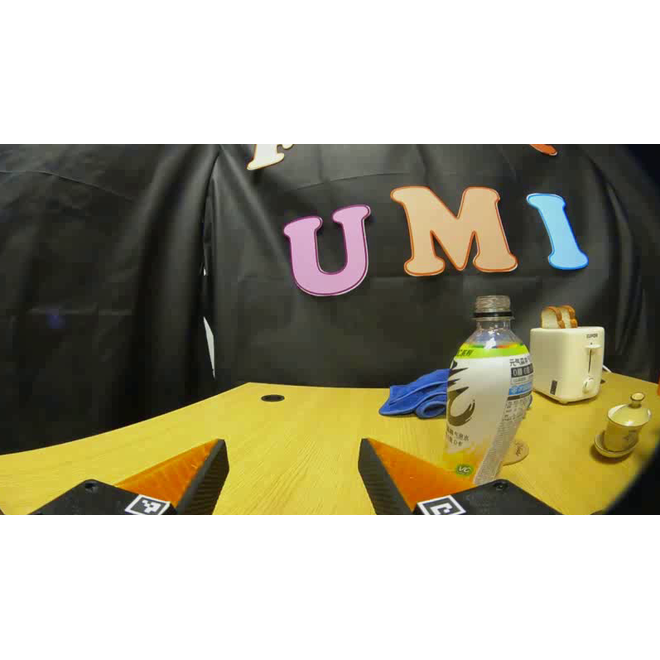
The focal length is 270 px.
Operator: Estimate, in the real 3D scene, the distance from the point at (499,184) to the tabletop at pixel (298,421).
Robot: about 1001 mm
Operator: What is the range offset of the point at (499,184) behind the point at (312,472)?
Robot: about 343 mm
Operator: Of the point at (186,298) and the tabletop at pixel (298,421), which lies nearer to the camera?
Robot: the tabletop at pixel (298,421)
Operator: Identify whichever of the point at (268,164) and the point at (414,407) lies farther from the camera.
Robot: the point at (268,164)
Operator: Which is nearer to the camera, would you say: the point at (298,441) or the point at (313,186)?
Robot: the point at (298,441)
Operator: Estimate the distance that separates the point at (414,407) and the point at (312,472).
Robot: about 265 mm
